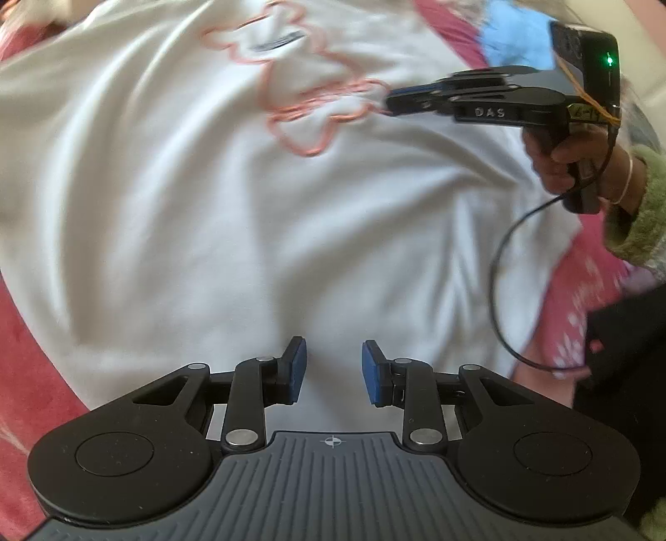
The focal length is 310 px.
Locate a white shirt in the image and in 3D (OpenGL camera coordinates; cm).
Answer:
(207, 217), at (-7.1, 3.1, -16.1)

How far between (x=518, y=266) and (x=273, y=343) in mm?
250

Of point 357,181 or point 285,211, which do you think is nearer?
point 285,211

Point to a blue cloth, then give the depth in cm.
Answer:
(516, 37), 35.9 cm

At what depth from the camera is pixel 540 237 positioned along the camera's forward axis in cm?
29.8

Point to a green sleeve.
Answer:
(641, 217)

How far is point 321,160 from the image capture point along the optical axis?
199 mm

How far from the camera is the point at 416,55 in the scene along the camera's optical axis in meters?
0.280

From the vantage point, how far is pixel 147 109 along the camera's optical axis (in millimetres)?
150

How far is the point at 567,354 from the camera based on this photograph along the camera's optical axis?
0.270 m

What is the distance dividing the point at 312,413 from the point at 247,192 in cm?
13.4

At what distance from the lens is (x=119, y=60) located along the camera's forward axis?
5.70 inches

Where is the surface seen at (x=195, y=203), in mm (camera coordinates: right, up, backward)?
(-79, 39, -159)

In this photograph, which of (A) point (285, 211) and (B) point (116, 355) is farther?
(A) point (285, 211)

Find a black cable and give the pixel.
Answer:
(493, 277)

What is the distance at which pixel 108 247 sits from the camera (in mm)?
132

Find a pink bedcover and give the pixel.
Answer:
[33,374]

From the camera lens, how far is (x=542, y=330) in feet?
0.903

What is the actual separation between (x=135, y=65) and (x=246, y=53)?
8.5 cm

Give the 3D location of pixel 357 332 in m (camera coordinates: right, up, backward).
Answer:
(0.013, -0.037, -0.191)

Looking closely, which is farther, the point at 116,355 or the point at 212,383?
the point at 116,355

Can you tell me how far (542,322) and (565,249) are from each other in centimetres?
11.4
